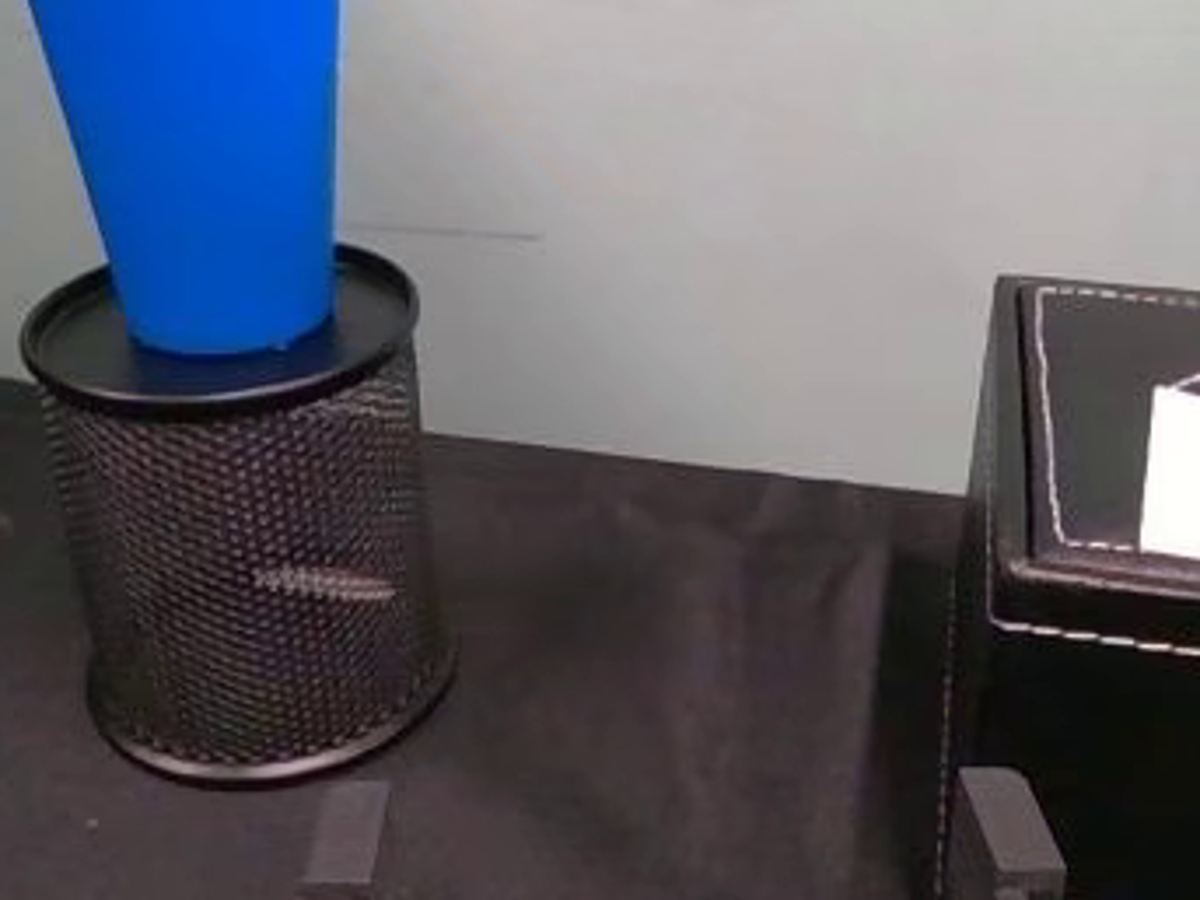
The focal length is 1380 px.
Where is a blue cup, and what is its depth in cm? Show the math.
Pixel: (190, 22)
Opposite edges: (71, 131), (334, 131)
Size in the image = 334 − 71 = 263 px
True size ≈ 5.0 cm
Distance from the camera = focal length × true size ÷ size in the image = 1380 × 5.0 ÷ 263 = 26.2 cm
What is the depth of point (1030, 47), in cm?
64.4
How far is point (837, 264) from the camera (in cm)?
71.5
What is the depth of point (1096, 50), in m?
0.639
